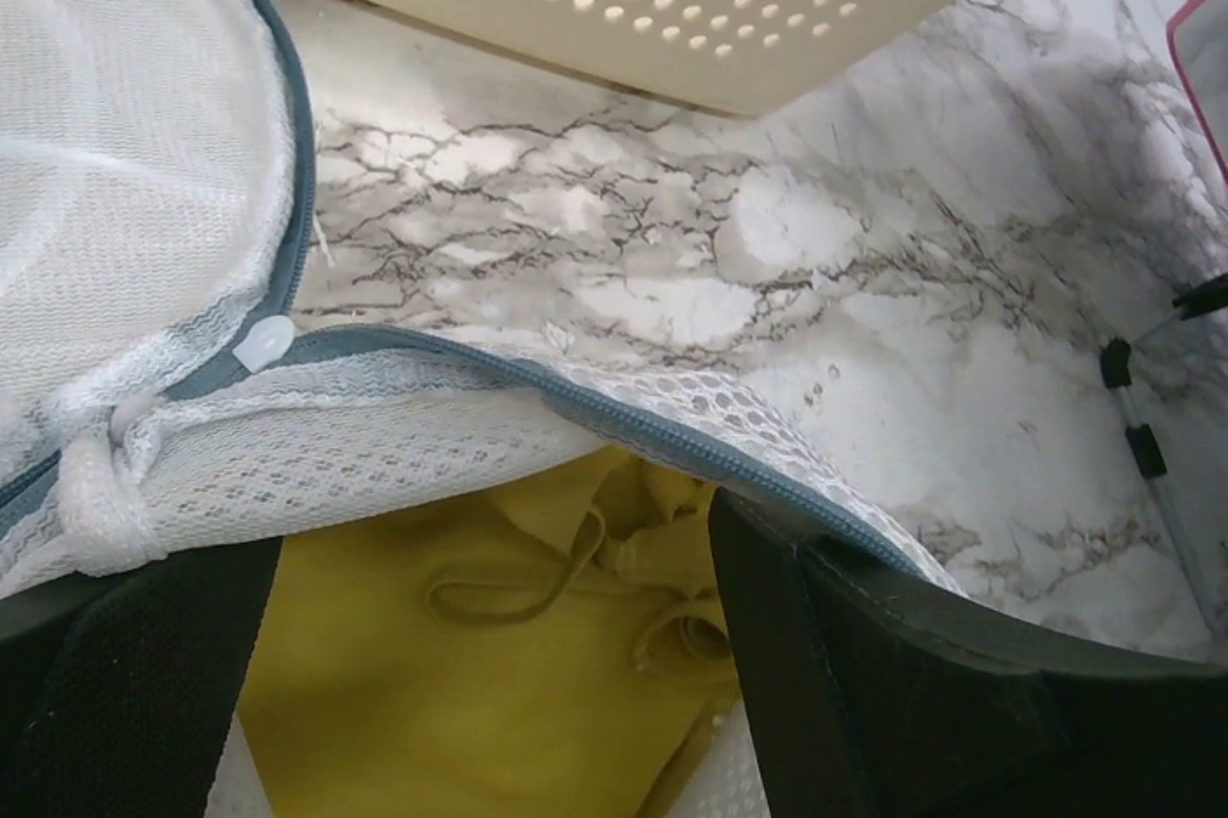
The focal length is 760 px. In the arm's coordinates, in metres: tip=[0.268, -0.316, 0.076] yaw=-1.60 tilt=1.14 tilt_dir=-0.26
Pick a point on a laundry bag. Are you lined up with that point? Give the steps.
Laundry bag: at (478, 456)
Going straight down, the gripper lands at: (449, 511)
Error right in the picture ~ -0.019 m (as if seen from straight overhead; perspective puts the point's pixel right of the landing spot)
Error up in the picture ~ 0.003 m
Picture right, in the arm's axes = (cos(yaw), sin(yaw)) = (cos(-1.60), sin(-1.60)) = (-0.029, -1.000)
Picture up, in the arm's axes = (-sin(yaw), cos(yaw)) = (1.000, -0.029)
Move = error right * picture right + error up * picture up = -0.019 * (-0.029, -1.000) + 0.003 * (1.000, -0.029) = (0.004, 0.019) m
Goal = tip + move = (0.268, -0.316) + (0.004, 0.019) = (0.272, -0.297) m
Length of the move = sqrt(0.004**2 + 0.019**2) = 0.019 m
Lined up (within 0.02 m)? 0.019 < 0.02, so yes
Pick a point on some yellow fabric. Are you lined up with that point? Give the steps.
Yellow fabric: at (489, 677)
Going straight down, the gripper lands at: (449, 511)
Error right in the picture ~ 0.014 m
Error up in the picture ~ -0.038 m
Picture right, in the arm's axes = (cos(yaw), sin(yaw)) = (cos(-1.60), sin(-1.60)) = (-0.029, -1.000)
Picture up, in the arm's axes = (-sin(yaw), cos(yaw)) = (1.000, -0.029)
Move = error right * picture right + error up * picture up = 0.014 * (-0.029, -1.000) + (-0.038) * (1.000, -0.029) = (-0.038, -0.013) m
Goal = tip + move = (0.268, -0.316) + (-0.038, -0.013) = (0.230, -0.329) m
Length of the move = sqrt((-0.038)**2 + (-0.013)**2) = 0.040 m
Lined up (within 0.02 m)? 0.040 >= 0.02, so no
